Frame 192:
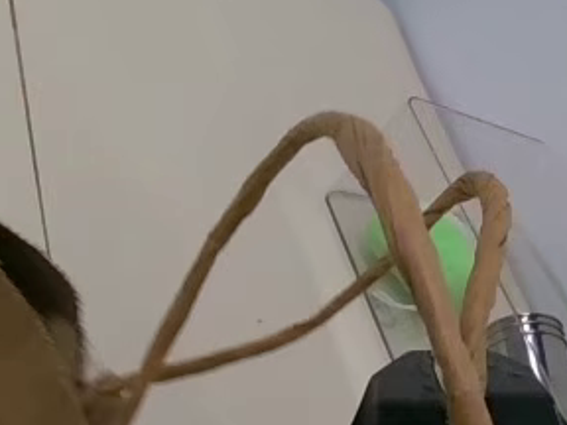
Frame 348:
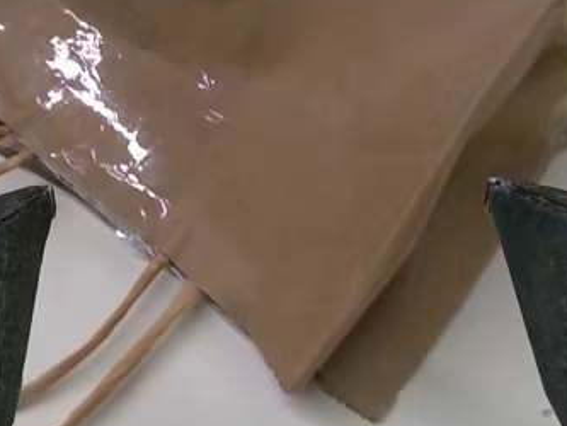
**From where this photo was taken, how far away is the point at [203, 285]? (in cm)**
19.5 cm.

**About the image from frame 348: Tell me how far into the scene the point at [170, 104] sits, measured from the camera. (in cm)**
22.2 cm.

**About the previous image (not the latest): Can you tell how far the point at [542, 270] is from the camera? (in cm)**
60.3 cm.

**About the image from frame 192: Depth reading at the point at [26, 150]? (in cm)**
39.2 cm.

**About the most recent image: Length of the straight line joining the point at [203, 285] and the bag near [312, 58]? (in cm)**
7.4 cm.

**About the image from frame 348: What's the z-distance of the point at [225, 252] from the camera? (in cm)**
19.8 cm.

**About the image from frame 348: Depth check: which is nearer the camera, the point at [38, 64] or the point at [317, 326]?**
The point at [317, 326].

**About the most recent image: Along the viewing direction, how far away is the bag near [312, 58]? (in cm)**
19.8 cm.

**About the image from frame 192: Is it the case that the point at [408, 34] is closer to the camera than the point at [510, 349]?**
No.

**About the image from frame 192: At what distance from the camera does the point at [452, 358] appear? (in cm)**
6.9 cm.

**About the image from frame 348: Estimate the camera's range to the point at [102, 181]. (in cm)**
22.0 cm.

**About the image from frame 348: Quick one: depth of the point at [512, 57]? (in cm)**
16.6 cm.

